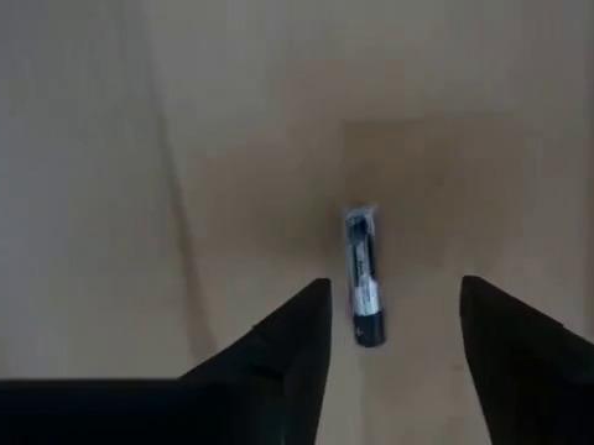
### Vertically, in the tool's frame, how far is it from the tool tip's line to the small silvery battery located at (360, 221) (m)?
up by 0.016

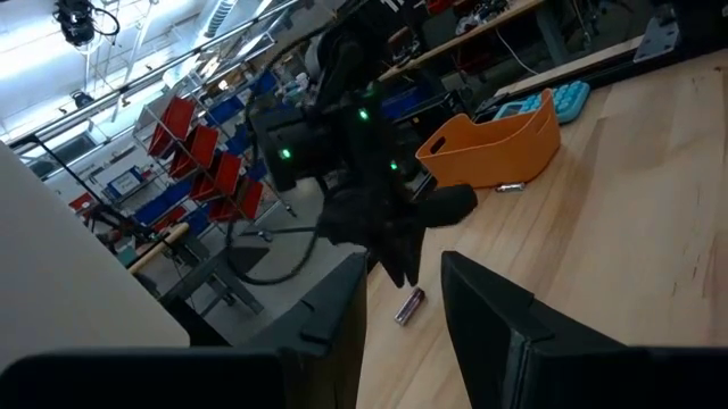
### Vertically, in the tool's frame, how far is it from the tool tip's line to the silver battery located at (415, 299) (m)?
down by 0.198

